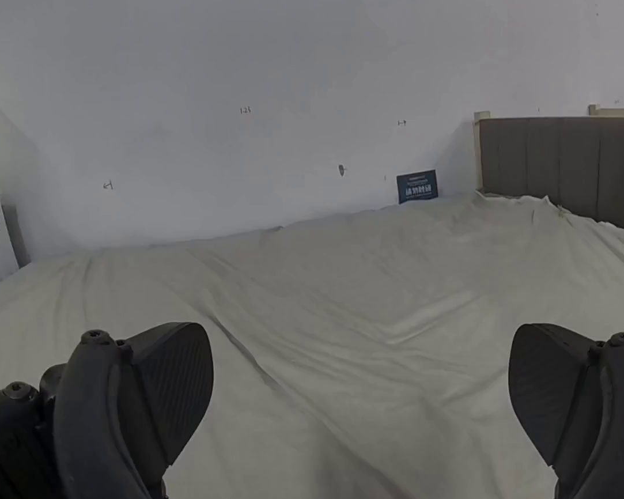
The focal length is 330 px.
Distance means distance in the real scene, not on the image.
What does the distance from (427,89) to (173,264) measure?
1.145 meters

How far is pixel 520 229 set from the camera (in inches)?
29.05

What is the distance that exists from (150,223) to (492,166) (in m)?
1.378

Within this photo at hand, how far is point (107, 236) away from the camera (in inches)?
50.17

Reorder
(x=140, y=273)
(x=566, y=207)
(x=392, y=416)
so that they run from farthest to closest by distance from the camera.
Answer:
(x=140, y=273) > (x=566, y=207) > (x=392, y=416)

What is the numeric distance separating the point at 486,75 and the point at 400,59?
0.416 m

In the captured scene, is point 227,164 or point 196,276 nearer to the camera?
point 196,276

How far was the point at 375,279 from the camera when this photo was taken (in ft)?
2.345

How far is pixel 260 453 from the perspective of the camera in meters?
0.359

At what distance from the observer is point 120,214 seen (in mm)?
1245

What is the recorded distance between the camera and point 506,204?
91.7cm

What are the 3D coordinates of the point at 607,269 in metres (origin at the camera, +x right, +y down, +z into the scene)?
(0.573, 0.077, 0.473)

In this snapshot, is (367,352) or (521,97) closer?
(367,352)

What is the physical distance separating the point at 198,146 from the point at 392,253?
83.4 centimetres

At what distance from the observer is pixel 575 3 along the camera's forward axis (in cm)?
99.2

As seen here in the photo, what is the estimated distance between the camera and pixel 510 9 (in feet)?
3.354

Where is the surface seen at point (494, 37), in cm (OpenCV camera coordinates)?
(80.4, -91.6, 107.3)

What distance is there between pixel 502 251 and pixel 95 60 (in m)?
1.589

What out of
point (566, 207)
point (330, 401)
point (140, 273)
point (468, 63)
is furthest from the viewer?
point (468, 63)

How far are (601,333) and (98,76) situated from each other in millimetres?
1703

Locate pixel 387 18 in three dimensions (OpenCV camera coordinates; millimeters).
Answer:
(281, -904, 1040)

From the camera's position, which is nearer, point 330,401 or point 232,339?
point 330,401

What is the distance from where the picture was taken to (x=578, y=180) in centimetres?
64.8
